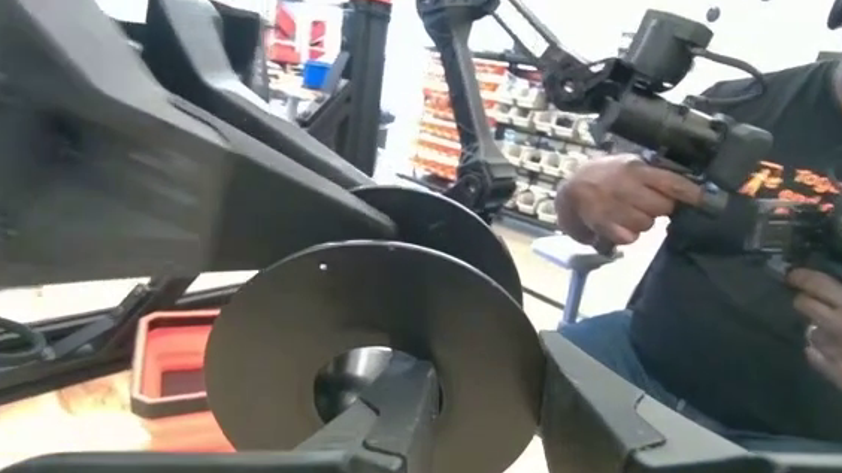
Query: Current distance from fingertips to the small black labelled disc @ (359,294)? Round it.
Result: approximately 4 cm
